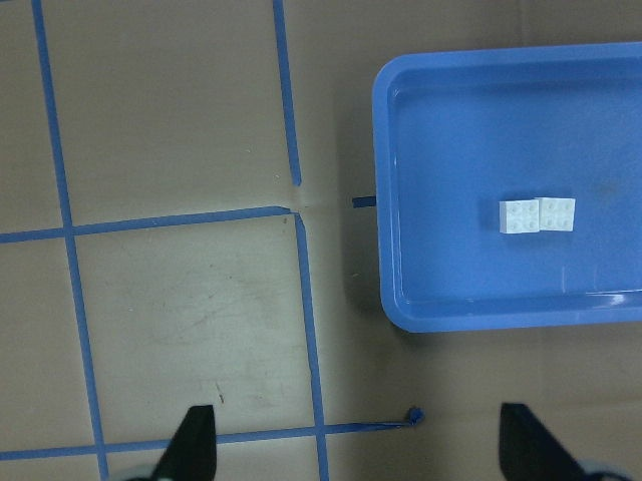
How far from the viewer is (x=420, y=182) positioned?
0.472 m

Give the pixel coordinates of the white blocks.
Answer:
(539, 214)

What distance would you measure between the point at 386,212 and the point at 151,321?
0.271 metres

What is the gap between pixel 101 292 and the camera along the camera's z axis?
490mm

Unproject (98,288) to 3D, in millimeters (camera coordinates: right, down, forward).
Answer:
(-239, 51, 489)

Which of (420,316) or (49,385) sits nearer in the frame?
(420,316)

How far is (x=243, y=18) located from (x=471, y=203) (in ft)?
0.971

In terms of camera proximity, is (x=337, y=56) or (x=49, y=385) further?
(x=49, y=385)

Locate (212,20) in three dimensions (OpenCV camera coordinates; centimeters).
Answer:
(-11.3, -21.9, 46.2)

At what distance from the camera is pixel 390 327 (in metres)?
0.489

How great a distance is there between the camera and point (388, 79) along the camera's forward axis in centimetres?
43.5

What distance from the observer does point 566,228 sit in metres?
0.457

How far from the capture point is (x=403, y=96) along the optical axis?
46.4cm

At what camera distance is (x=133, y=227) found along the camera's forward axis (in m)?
0.483

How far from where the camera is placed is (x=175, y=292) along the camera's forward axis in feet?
1.603

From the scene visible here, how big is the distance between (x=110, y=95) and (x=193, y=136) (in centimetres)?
9.3

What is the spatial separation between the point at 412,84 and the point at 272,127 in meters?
0.146
